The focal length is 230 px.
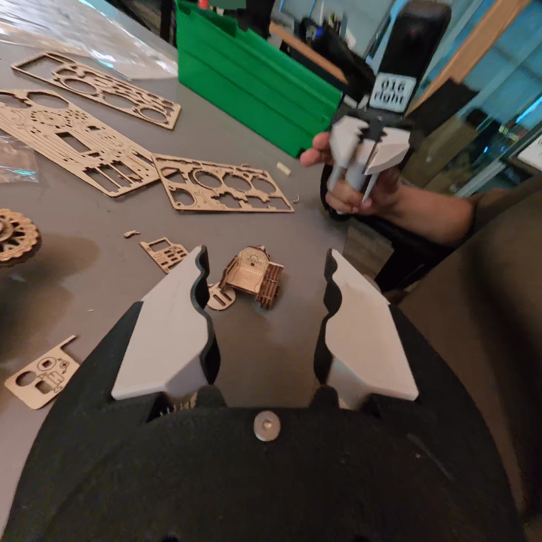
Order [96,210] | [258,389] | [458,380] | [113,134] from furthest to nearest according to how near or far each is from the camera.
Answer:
[113,134] → [96,210] → [258,389] → [458,380]

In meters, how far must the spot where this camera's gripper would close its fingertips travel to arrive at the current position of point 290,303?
0.084

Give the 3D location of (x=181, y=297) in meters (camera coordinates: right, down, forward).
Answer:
(-0.036, 0.011, 0.093)

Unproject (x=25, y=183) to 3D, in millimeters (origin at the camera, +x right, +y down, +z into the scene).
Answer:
(-194, -69, 179)

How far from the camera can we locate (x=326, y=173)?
29.2 cm

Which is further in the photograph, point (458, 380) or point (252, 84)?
point (252, 84)

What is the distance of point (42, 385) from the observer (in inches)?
4.60

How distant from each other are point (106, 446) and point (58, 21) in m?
0.623

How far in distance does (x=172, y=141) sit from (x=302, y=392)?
1.091 ft

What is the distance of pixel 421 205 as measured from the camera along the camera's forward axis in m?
0.360

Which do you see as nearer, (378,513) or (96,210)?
(378,513)

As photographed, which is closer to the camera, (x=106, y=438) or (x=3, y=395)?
(x=106, y=438)

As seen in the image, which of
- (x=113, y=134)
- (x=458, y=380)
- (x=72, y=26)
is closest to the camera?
(x=458, y=380)

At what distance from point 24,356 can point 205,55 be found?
484 millimetres

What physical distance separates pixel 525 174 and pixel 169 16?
3262 millimetres

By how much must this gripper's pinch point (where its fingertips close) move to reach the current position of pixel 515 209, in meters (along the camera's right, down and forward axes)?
(0.275, -0.055, 0.103)

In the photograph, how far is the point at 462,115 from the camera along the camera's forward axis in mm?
4700

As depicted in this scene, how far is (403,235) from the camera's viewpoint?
0.401 m

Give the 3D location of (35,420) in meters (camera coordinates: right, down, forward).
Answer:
(-0.113, 0.072, 0.109)

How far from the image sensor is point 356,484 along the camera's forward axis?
0.138 ft

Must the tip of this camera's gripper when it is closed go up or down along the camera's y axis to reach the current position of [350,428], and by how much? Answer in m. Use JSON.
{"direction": "down", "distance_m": 0.049}

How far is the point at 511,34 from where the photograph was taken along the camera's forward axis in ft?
13.254

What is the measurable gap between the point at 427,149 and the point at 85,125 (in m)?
4.463

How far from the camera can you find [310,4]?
16.326 ft

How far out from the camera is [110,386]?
6.1 cm

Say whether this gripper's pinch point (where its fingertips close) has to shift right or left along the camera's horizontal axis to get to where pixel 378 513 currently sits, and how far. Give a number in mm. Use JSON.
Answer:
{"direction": "right", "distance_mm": 18}

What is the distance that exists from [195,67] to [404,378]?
0.541 meters
